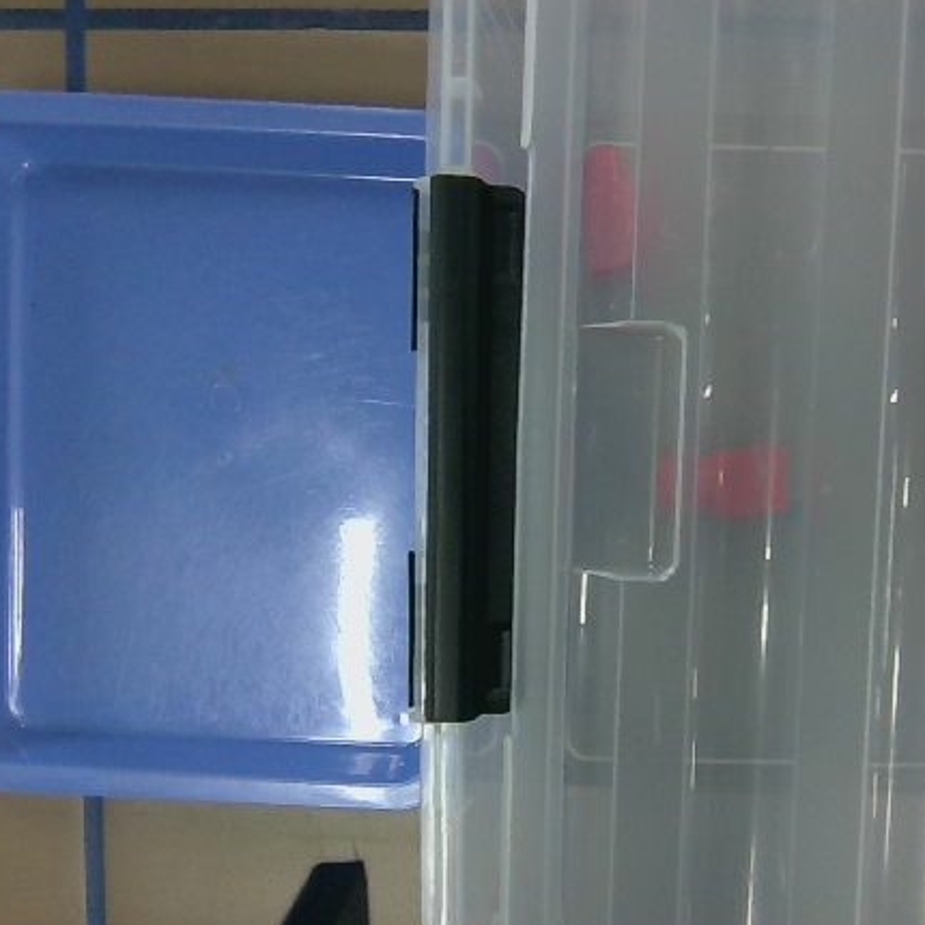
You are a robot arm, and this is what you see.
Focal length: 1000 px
Input: What left/right and up/down correction puts the latch seen at (x=463, y=444) dead ahead of the jaws in cm? Answer in a sentence.
Output: Along its own axes, the gripper should go toward the latch seen at (x=463, y=444) by 5.7 cm to the left and 6.2 cm up.
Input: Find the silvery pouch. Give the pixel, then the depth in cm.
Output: I don't see the silvery pouch anywhere in the frame.
Input: Find any tray and give the pixel.
Output: (x=168, y=444)
